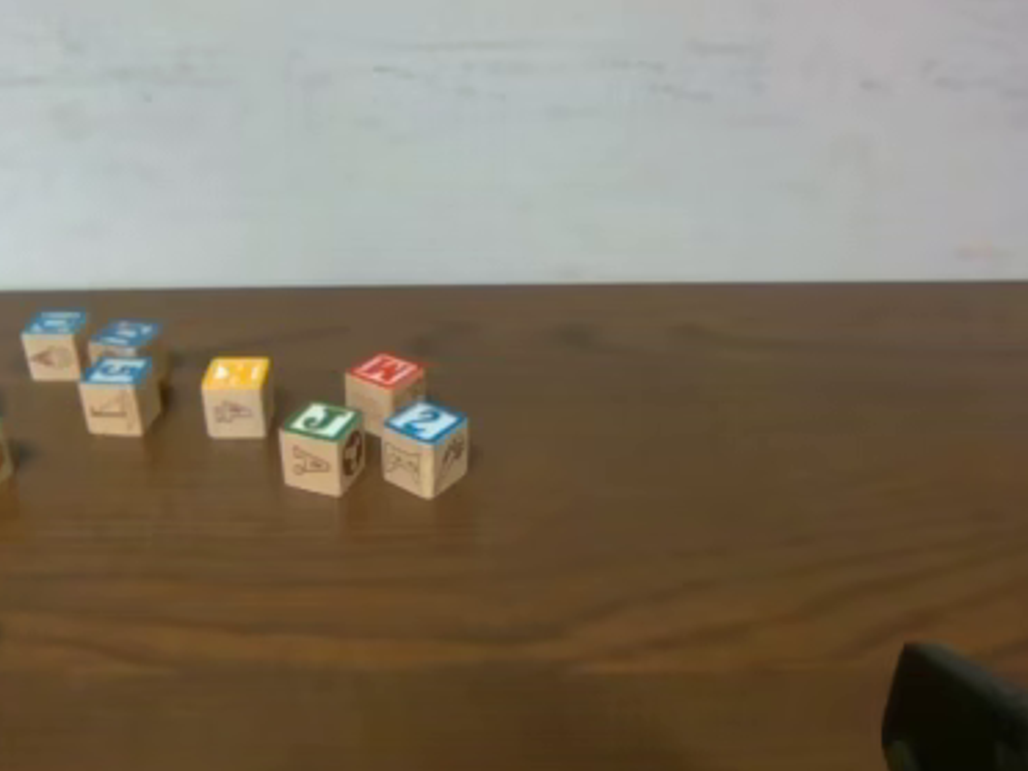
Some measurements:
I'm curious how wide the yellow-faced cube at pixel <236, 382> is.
Approximately 0.034 m.

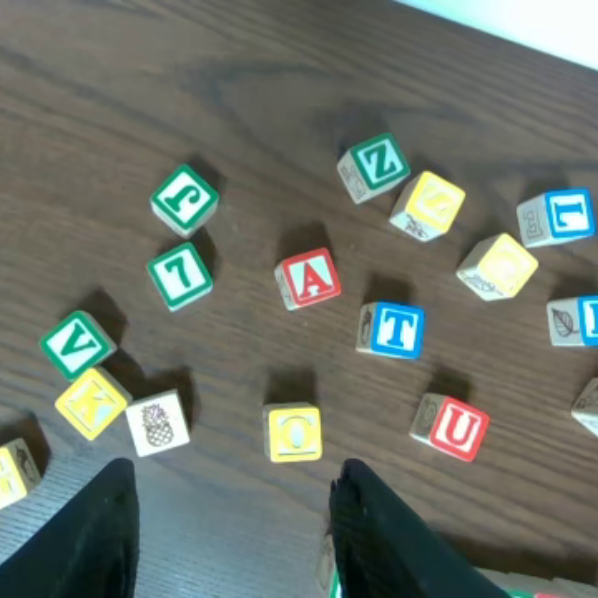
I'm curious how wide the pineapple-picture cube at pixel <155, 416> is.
Approximately 0.030 m.

